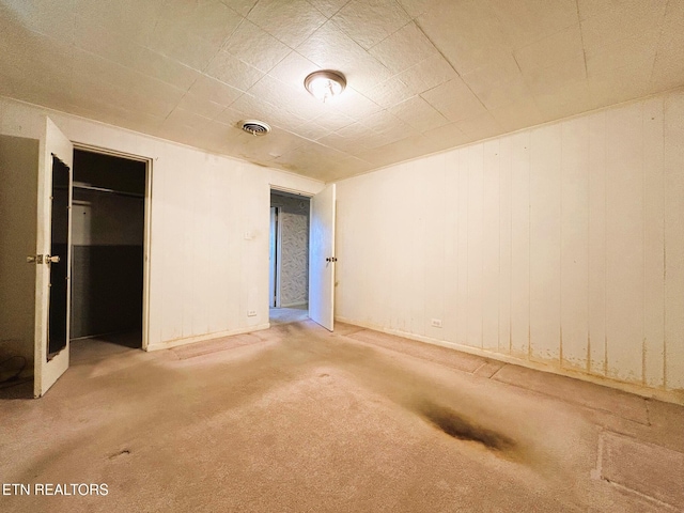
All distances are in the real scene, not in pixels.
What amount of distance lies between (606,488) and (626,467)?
0.28 metres

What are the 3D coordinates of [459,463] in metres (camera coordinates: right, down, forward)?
(0.61, 1.08, 1.39)

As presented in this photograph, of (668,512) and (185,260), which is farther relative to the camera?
(185,260)

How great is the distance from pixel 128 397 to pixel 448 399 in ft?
7.93

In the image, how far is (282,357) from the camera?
112 inches

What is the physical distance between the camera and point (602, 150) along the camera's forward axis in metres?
2.33

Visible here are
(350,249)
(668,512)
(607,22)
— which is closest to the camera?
(668,512)

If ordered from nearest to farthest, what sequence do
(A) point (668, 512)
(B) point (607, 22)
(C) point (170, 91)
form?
1. (A) point (668, 512)
2. (B) point (607, 22)
3. (C) point (170, 91)

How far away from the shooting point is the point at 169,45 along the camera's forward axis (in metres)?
1.66

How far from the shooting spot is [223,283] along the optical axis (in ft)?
11.7

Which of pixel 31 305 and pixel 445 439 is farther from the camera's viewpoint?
pixel 31 305

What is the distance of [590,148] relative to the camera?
238 centimetres

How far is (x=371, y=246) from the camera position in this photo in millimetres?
4145

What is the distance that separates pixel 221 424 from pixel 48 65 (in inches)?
108

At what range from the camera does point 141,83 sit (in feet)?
6.72

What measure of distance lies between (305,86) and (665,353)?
11.4 ft

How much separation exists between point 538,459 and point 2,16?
379 cm

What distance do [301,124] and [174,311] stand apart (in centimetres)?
258

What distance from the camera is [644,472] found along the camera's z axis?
1.33 meters

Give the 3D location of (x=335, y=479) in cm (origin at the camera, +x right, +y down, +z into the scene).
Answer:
(-3, 106, 127)

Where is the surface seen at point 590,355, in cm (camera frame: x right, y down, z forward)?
(219, 87, 235)

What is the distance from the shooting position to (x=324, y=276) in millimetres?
4125

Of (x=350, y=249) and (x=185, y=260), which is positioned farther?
(x=350, y=249)
